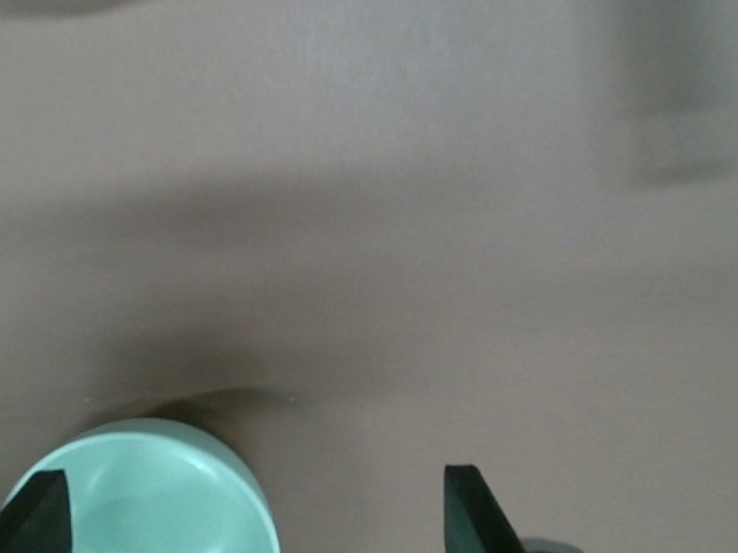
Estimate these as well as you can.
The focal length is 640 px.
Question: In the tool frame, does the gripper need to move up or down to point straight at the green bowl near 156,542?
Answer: down

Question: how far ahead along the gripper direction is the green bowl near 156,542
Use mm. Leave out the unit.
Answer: 164

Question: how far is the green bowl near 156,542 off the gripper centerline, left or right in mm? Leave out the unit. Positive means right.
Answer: -65

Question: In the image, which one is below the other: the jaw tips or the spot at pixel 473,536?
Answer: the spot at pixel 473,536

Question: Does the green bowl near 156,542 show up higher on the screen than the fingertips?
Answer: no

